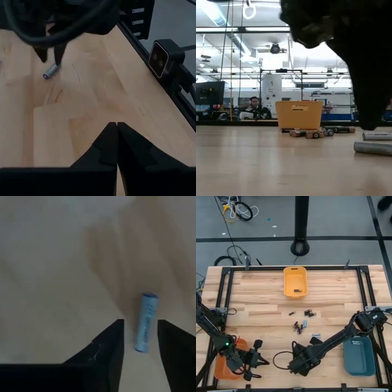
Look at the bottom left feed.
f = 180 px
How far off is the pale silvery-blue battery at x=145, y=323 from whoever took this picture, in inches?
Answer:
around 4.9 inches
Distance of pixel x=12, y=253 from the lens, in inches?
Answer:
around 4.9 inches
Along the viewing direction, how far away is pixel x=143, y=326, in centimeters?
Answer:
around 12.6 centimeters
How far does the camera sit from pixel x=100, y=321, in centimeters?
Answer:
around 13.2 centimeters
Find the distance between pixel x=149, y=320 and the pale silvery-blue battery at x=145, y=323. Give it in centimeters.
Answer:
around 0.4 centimeters
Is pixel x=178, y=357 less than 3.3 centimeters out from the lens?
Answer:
no
